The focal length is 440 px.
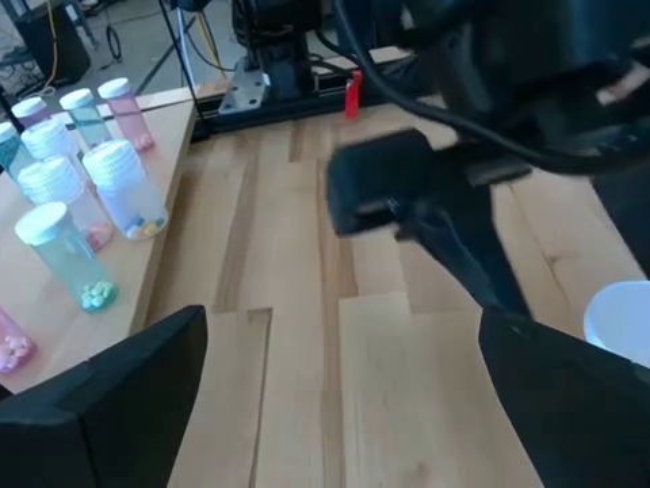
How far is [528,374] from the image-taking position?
8.8cm

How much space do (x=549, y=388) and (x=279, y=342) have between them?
0.659 ft

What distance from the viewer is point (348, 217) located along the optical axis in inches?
6.81

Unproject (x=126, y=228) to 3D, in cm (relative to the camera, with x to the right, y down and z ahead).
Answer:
(-13.5, -1.1, 29.2)

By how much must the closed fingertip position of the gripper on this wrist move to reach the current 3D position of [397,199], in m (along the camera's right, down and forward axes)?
(0.022, -0.037, 0.057)

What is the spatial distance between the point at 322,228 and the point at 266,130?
0.648ft

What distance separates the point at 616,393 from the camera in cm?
6.7

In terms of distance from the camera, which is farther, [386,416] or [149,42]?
[149,42]

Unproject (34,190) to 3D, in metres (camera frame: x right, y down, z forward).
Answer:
(-0.180, -0.033, 0.262)

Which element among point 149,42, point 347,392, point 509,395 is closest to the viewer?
point 509,395

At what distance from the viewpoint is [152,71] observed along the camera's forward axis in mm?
3266

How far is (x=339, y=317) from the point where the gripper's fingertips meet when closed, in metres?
0.17

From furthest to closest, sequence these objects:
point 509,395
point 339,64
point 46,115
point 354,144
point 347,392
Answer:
point 339,64, point 46,115, point 347,392, point 354,144, point 509,395

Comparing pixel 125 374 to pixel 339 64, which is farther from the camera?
pixel 339 64

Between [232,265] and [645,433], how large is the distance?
0.29 metres

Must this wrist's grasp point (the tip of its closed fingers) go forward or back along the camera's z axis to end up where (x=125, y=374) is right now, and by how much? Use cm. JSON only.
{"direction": "back", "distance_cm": 4.2}

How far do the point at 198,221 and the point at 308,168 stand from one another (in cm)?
11.3

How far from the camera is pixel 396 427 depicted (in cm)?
21.6

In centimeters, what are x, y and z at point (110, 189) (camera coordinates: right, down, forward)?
(-13.9, -3.5, 27.7)

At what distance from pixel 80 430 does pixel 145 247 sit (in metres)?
0.25

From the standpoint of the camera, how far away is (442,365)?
0.782 ft

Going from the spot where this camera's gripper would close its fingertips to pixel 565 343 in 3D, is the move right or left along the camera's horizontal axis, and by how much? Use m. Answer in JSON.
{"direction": "right", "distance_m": 0.040}

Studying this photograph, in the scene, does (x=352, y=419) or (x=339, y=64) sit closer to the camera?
(x=352, y=419)

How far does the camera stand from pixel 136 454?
7.0 cm

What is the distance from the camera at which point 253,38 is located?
1.471 ft

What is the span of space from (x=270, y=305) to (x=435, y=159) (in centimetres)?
16.2

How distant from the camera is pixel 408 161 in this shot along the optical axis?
0.552 feet
